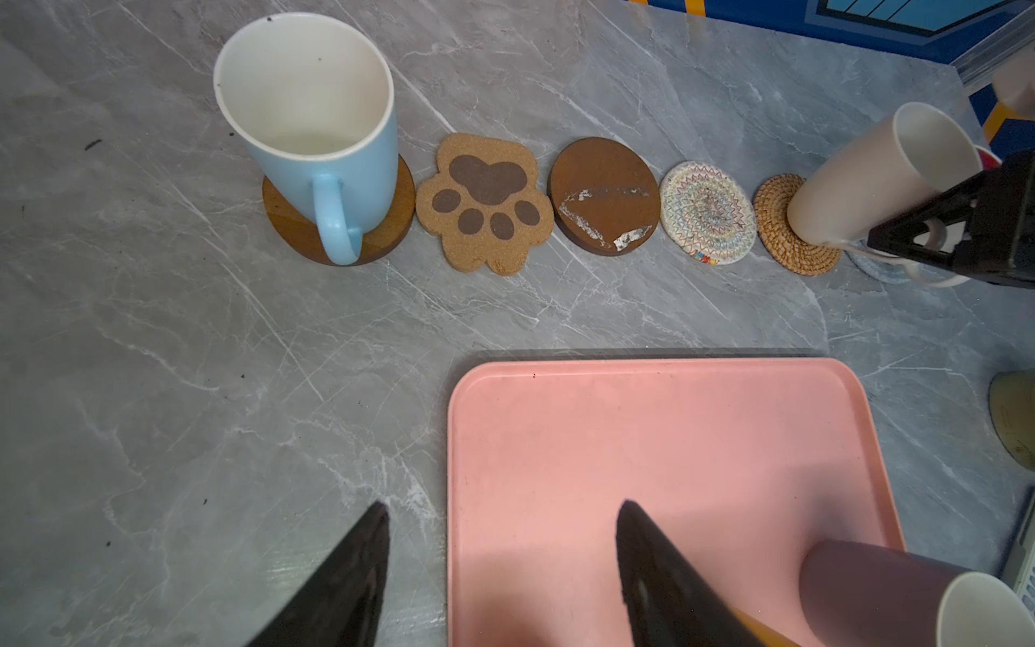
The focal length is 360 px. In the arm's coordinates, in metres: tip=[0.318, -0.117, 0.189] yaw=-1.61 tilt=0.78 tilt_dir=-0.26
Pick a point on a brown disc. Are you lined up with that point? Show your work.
Brown disc: pixel (286, 224)
Where the gripper would land if lowered straight down: (450, 470)
Gap right in the image ~ -0.126 m
Gap up in the image ~ 0.161 m
Image right, in the arm's axes = (cos(yaw), sin(yaw)) = (cos(-1.61), sin(-1.61)) = (-0.039, -0.999)
Image up, in the arm's axes = (-sin(yaw), cos(yaw)) = (0.999, -0.039)
Move = gap right * image right + gap up * image up = -0.126 * (-0.039, -0.999) + 0.161 * (0.999, -0.039) = (0.166, 0.120) m
New position = tip + move = (0.318, -0.117) + (0.166, 0.120) = (0.484, 0.003) m
Distance to move = sqrt(0.166**2 + 0.120**2) = 0.205 m
Lined up (within 0.02 m)? 0.205 >= 0.02, so no
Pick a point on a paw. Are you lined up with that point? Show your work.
Paw: pixel (484, 204)
Where the gripper would land if lowered straight down: (450, 470)
Gap right in the image ~ 0.021 m
Gap up in the image ~ 0.198 m
Image right, in the arm's axes = (cos(yaw), sin(yaw)) = (cos(-1.61), sin(-1.61)) = (-0.039, -0.999)
Image up, in the arm's axes = (-sin(yaw), cos(yaw)) = (0.999, -0.039)
Move = gap right * image right + gap up * image up = 0.021 * (-0.039, -0.999) + 0.198 * (0.999, -0.039) = (0.197, -0.029) m
New position = tip + move = (0.318, -0.117) + (0.197, -0.029) = (0.515, -0.146) m
Distance to move = sqrt(0.197**2 + (-0.029)**2) = 0.199 m
Lined up (within 0.02 m)? 0.199 >= 0.02, so no
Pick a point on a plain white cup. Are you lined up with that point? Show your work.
Plain white cup: pixel (874, 179)
Where the gripper would land if lowered straight down: (450, 470)
Gap right in the image ~ 0.318 m
Gap up in the image ~ 0.202 m
Image right, in the arm's axes = (cos(yaw), sin(yaw)) = (cos(-1.61), sin(-1.61)) = (-0.039, -0.999)
Image up, in the arm's axes = (-sin(yaw), cos(yaw)) = (0.999, -0.039)
Move = gap right * image right + gap up * image up = 0.318 * (-0.039, -0.999) + 0.202 * (0.999, -0.039) = (0.189, -0.326) m
New position = tip + move = (0.318, -0.117) + (0.189, -0.326) = (0.507, -0.443) m
Distance to move = sqrt(0.189**2 + (-0.326)**2) = 0.377 m
Lined up (within 0.02 m)? 0.377 >= 0.02, so no
